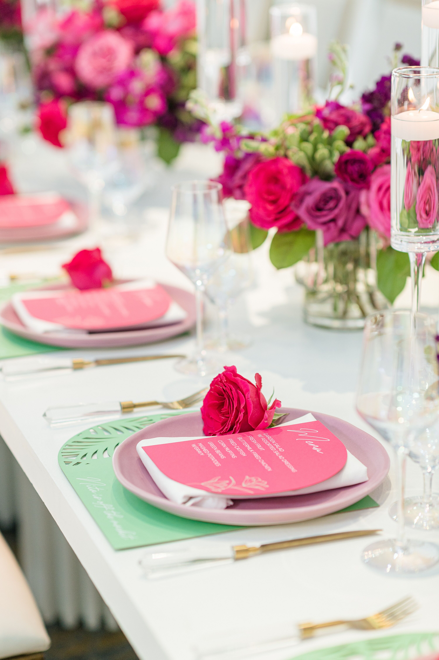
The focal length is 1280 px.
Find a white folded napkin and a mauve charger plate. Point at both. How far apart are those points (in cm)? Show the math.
White folded napkin: pixel (223, 501), depth ≈ 121.5 cm
Mauve charger plate: pixel (253, 507), depth ≈ 122.5 cm
Offset across the image ≈ 3.0 cm
Depth offset = 122.5 − 121.5 = 1.0 cm
Total distance = √(offset across the image² + depth offset²) = √(3.0² + 1.0²) = 3.2 cm
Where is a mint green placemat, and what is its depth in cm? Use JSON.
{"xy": [119, 501], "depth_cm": 125.7}
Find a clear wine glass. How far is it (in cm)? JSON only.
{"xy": [198, 252], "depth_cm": 159.5}
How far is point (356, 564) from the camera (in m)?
1.17
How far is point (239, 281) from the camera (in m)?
1.69
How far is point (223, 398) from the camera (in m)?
1.35
